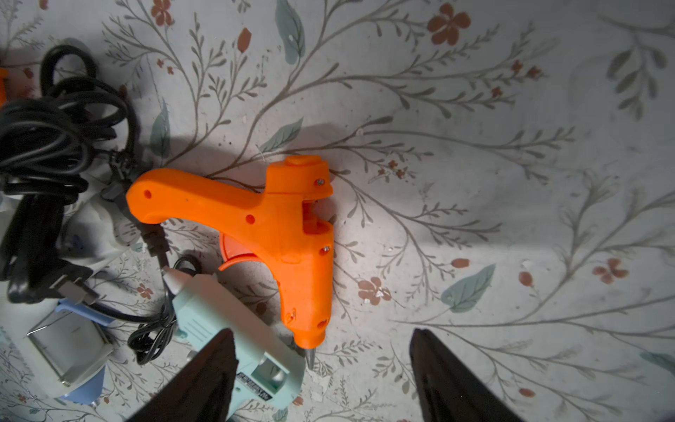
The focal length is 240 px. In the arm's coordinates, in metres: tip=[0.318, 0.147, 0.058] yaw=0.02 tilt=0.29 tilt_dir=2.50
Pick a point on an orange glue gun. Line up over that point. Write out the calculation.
Orange glue gun: pixel (272, 232)
Spot straight below the gripper: (348, 271)
Offset right in the picture ≈ -0.036 m
Offset up in the picture ≈ 0.029 m
Picture right, in the arm's axes = (cos(yaw), sin(yaw)) = (cos(0.02), sin(0.02)) = (1.000, 0.020)
Picture up, in the arm's axes = (-sin(yaw), cos(yaw)) = (-0.020, 1.000)
Move = offset right × picture right + offset up × picture up = -0.036 × (1.000, 0.020) + 0.029 × (-0.020, 1.000) = (-0.037, 0.028) m
New position = tip + move = (0.318, 0.147) + (-0.037, 0.028) = (0.281, 0.175) m
Distance to move = √((-0.037)² + 0.028²) = 0.046 m
Lined up to begin with (within 0.02 m)? 0.046 ≥ 0.02, so no
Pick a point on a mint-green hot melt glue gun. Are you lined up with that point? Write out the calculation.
Mint-green hot melt glue gun: pixel (270, 368)
Spot straight below the gripper: (348, 271)
Offset right in the picture ≈ -0.046 m
Offset up in the picture ≈ -0.061 m
Picture right, in the arm's axes = (cos(yaw), sin(yaw)) = (cos(0.02), sin(0.02)) = (1.000, 0.020)
Picture up, in the arm's axes = (-sin(yaw), cos(yaw)) = (-0.020, 1.000)
Move = offset right × picture right + offset up × picture up = -0.046 × (1.000, 0.020) + (-0.061) × (-0.020, 1.000) = (-0.045, -0.062) m
New position = tip + move = (0.318, 0.147) + (-0.045, -0.062) = (0.273, 0.085) m
Distance to move = √((-0.045)² + (-0.062)²) = 0.077 m
Lined up (within 0.02 m)? 0.077 ≥ 0.02, so no
